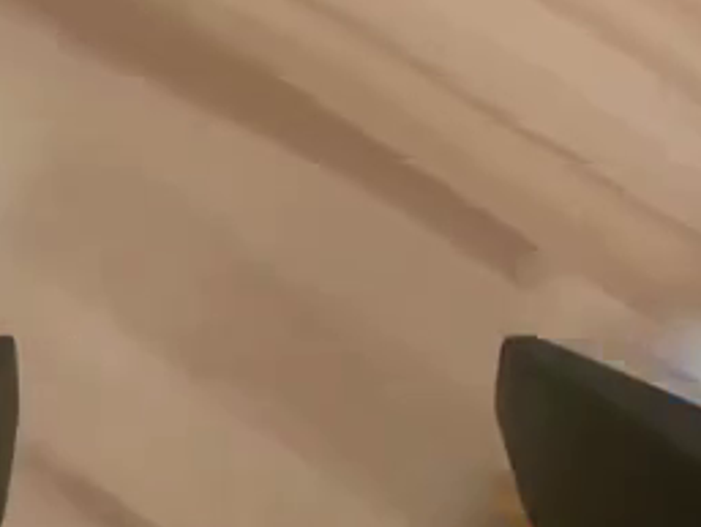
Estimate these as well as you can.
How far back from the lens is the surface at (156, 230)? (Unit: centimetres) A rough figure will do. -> 28 centimetres from the camera.
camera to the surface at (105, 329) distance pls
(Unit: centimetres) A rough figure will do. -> Its depth is about 27 centimetres.
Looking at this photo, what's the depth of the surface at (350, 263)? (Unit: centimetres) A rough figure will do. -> Its depth is about 28 centimetres.
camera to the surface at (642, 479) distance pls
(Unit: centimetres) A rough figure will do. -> That's 9 centimetres.
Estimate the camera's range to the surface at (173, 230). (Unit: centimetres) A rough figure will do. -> Estimated at 28 centimetres.
